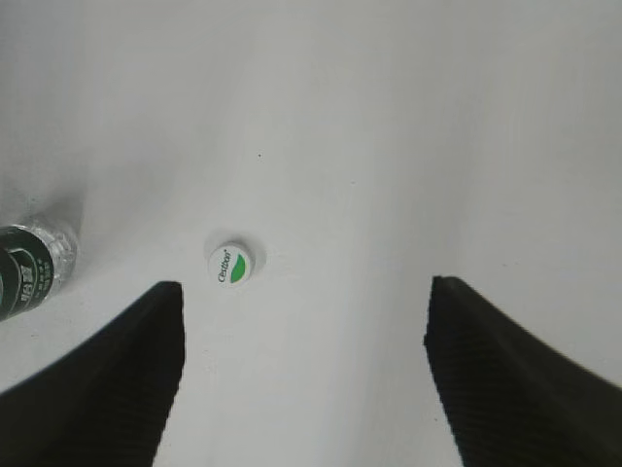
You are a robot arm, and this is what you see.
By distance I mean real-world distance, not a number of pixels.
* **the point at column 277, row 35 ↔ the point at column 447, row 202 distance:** 16.6 centimeters
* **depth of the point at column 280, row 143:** 33.7 centimeters
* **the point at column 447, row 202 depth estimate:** 34.0 centimeters
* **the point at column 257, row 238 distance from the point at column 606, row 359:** 26.9 centimeters
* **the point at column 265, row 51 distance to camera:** 33.0 centimeters
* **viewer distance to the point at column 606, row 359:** 34.9 centimeters
